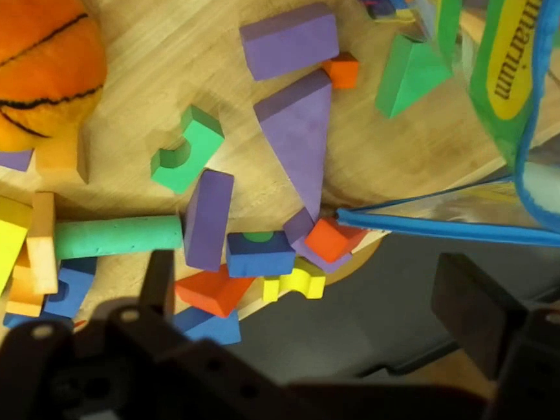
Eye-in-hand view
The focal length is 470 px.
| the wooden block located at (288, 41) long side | 7.6 centimeters |
